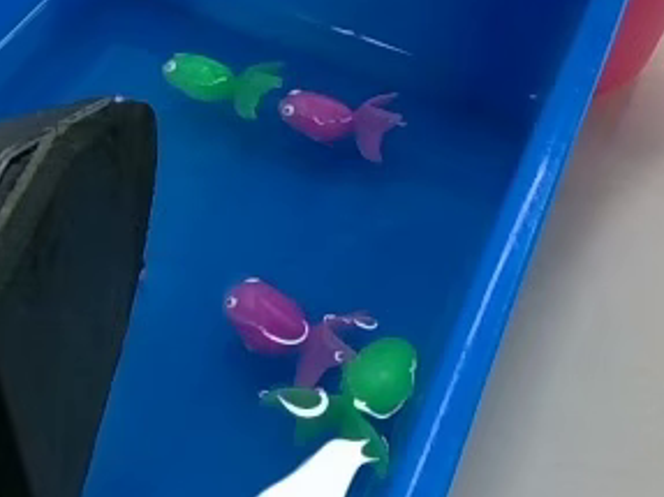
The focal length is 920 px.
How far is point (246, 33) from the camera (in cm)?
33.7
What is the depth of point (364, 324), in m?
0.261
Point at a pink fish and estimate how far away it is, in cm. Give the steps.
Location: (341, 119)
Opposite edges: (289, 124), (394, 127)
Size in the image = √((394 - 289)² + (127 - 124)²) = 105 px
Real size ≈ 3.7 cm
Distance from the camera = focal length · real size / size in the image = 920 · 3.7 / 105 = 32.4 cm
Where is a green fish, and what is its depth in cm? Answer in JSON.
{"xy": [364, 387], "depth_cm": 24.2}
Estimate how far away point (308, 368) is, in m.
0.248
